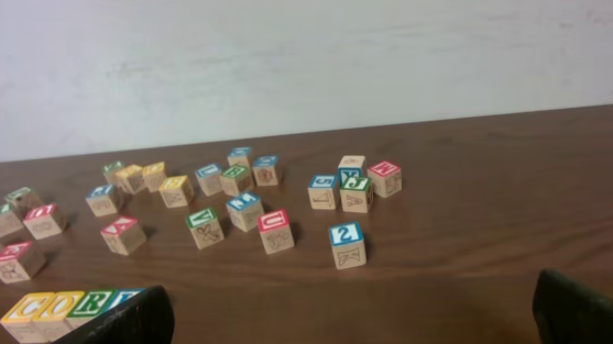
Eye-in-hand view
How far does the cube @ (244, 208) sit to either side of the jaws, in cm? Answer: Left: 11.0 cm.
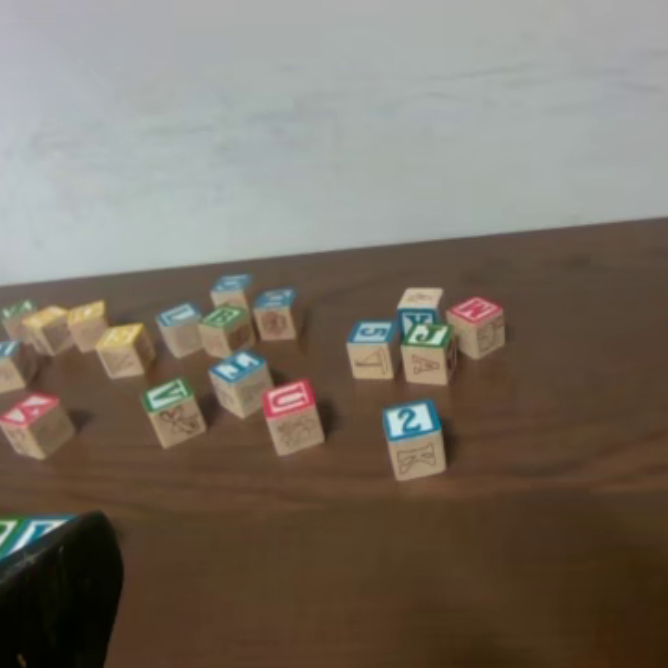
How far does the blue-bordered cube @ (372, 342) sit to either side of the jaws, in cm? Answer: Left: 2.5 cm.
